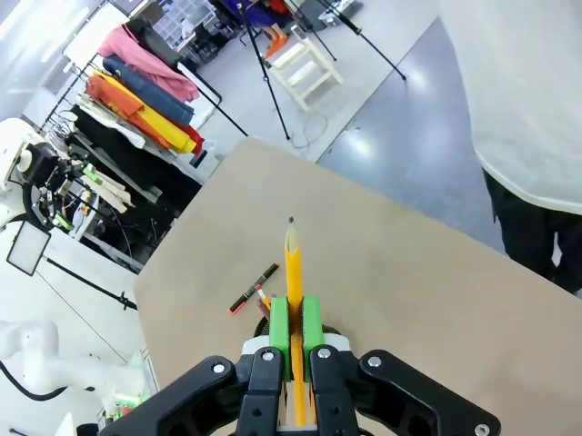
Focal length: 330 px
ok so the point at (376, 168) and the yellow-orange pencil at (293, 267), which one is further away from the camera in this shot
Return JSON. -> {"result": "point at (376, 168)"}
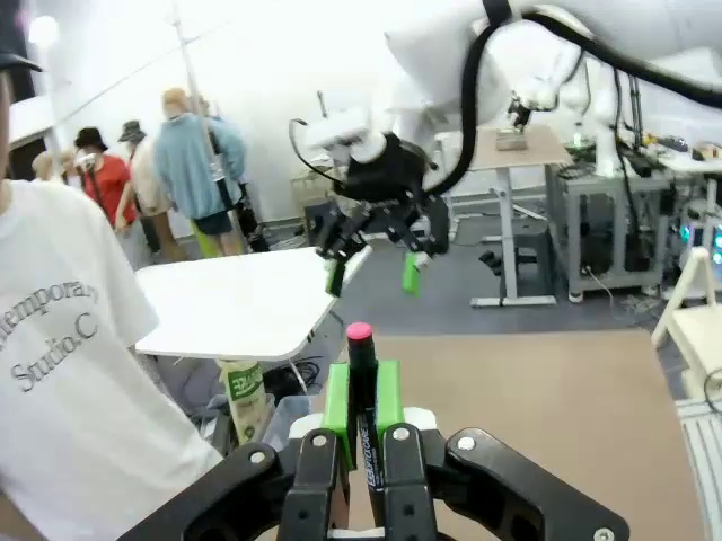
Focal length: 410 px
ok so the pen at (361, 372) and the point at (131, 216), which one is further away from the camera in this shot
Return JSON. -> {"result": "point at (131, 216)"}
